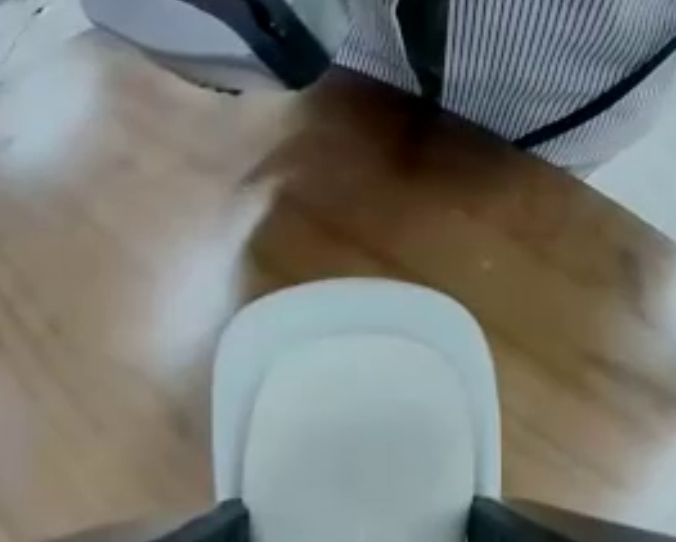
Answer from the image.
how far behind the spot at pixel (389, 453), depth-wise, is the spot at pixel (83, 384) in inches? Tell me briefly.

Roughly 3.2 inches farther from the camera.

the spot at pixel (494, 193) vs the spot at pixel (188, 91), which is further away
Answer in a sentence.

That's the spot at pixel (188, 91).

how far away is the spot at pixel (466, 288) from the camera in this shot
I need it in inches. Tell me briefly.

Depth: 8.0 inches.

For the spot at pixel (669, 497) and the spot at pixel (476, 132), which is farther from the camera? Answer in a sentence.

My answer is the spot at pixel (476, 132).

